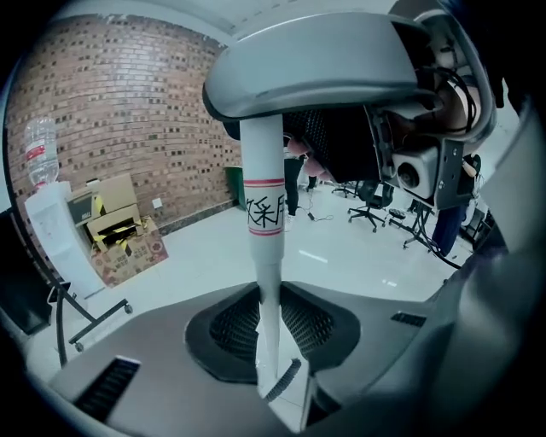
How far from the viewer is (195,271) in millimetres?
879

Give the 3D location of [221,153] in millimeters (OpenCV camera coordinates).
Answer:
(-632, -814, 1596)

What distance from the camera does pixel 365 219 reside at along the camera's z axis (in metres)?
1.863

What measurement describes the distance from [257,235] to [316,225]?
1.690 meters

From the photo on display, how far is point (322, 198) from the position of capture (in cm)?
274.7

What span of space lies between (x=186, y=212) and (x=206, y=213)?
289 mm

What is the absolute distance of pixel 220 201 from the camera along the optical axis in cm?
183.5

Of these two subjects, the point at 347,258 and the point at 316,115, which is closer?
the point at 316,115

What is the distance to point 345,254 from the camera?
44.09 inches

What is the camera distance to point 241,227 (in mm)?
1516

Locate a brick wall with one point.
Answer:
[129, 112]

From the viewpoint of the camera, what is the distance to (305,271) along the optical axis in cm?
95.1

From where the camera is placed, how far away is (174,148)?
1082 millimetres

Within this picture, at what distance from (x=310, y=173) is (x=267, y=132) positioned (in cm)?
5.9

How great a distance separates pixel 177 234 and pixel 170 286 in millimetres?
713

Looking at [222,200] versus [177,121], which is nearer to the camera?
[177,121]

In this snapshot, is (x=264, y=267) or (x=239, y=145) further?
(x=239, y=145)

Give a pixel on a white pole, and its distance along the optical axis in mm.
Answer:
[264, 247], 69 mm

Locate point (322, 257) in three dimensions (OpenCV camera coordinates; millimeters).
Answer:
(504, 407, 1100)
